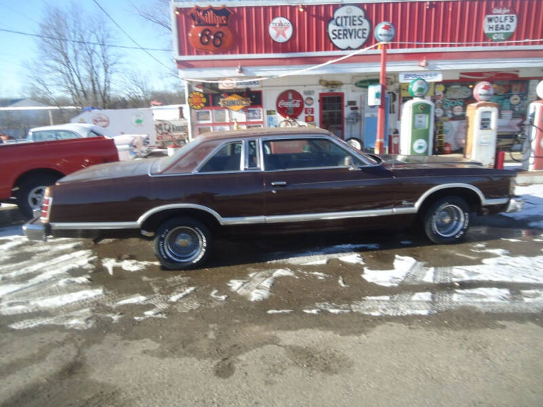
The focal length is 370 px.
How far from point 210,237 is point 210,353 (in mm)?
1682

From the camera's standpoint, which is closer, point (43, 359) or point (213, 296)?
point (43, 359)

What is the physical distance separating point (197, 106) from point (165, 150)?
3588 millimetres

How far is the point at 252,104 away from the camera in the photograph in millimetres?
11812

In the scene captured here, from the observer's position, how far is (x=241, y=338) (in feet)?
9.98

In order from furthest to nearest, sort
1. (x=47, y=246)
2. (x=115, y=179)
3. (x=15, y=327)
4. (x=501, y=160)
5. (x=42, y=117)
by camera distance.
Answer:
(x=42, y=117), (x=501, y=160), (x=47, y=246), (x=115, y=179), (x=15, y=327)

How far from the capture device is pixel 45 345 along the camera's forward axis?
3.03 meters

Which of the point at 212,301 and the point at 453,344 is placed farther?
the point at 212,301

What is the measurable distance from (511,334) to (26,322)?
13.6 ft

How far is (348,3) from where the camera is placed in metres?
10.6

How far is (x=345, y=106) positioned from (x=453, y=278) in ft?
29.5

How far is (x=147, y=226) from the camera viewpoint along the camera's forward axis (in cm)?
423

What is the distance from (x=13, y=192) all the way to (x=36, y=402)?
5212 mm

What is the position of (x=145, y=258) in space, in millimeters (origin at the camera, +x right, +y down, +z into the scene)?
(-1627, 715, 4820)

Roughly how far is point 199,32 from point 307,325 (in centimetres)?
974

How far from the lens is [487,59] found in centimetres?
1080

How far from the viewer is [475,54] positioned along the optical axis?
10812mm

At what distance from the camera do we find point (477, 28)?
1079 centimetres

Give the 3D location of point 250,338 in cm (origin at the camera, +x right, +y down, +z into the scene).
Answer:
(-17, 110, 305)

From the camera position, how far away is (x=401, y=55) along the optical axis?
425 inches

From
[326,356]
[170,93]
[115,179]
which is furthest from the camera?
[170,93]

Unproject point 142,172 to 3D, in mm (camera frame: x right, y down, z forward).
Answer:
(-1507, -360, 4348)

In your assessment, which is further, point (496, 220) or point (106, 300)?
point (496, 220)
